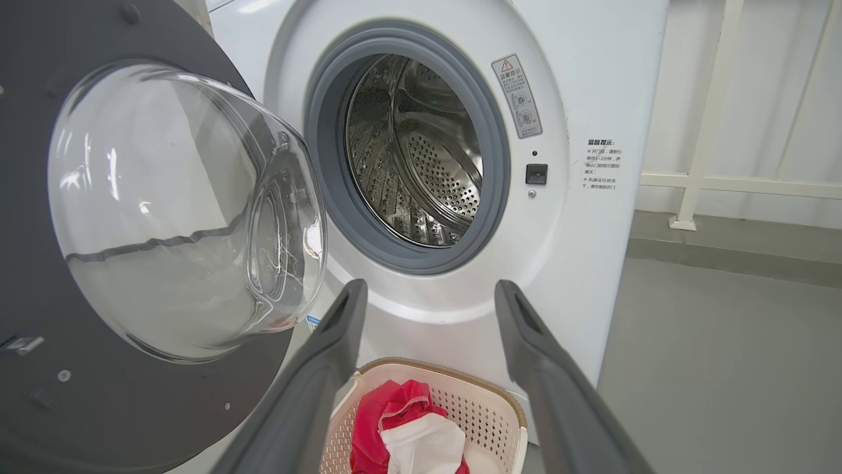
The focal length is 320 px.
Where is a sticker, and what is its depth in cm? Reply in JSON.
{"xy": [507, 66], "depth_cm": 32.0}
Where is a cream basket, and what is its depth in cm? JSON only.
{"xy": [481, 405], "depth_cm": 48.9}
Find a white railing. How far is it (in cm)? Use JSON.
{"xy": [694, 182], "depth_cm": 88.7}
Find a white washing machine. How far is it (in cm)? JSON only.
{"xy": [434, 182], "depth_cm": 78.5}
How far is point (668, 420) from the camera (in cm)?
52.7
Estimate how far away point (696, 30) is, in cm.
81.7
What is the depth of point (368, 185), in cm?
63.1
